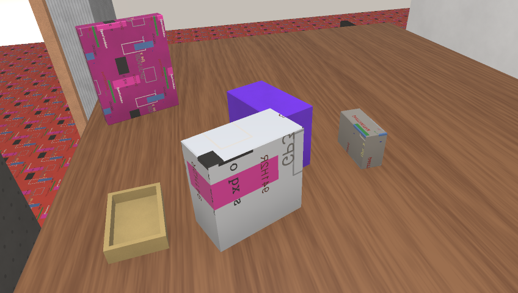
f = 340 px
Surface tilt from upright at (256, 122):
90°
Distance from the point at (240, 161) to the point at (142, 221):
4.6 inches
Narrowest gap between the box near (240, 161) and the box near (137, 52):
8.9 inches
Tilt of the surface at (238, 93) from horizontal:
1°
